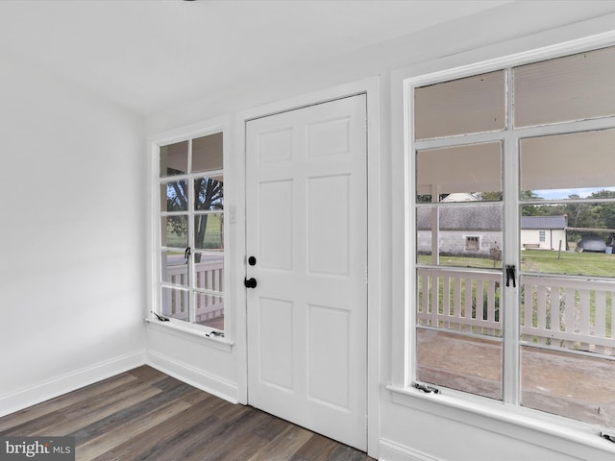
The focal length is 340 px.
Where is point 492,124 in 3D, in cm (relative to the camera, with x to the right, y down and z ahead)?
(91, -52, 166)

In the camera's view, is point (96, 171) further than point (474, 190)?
Yes

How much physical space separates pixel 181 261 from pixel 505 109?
2642mm

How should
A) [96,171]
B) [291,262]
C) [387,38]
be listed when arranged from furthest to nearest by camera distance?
[96,171] > [291,262] > [387,38]

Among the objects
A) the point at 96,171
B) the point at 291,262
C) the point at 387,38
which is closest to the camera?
the point at 387,38

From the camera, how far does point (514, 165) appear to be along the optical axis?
5.23 feet

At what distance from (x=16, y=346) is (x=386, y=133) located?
290 cm

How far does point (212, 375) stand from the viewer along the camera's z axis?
2.65 metres

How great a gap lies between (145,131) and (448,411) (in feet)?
10.7

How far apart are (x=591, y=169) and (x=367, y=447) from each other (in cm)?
180

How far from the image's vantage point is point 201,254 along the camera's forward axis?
2.86 m

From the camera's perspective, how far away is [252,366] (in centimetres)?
242

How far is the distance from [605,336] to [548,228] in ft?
1.71

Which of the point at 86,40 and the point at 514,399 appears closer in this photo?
the point at 514,399

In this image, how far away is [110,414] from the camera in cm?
233

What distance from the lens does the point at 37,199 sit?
2.49 m

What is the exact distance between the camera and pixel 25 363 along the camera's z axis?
244 centimetres

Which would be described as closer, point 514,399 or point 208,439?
point 514,399

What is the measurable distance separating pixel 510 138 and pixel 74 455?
2.88 metres

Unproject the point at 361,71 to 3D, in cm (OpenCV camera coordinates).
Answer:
(31, -92, 195)

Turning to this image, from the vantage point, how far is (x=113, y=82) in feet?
8.48

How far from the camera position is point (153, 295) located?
3.16 metres

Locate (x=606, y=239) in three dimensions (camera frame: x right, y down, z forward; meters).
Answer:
(1.28, 0.04, 1.45)
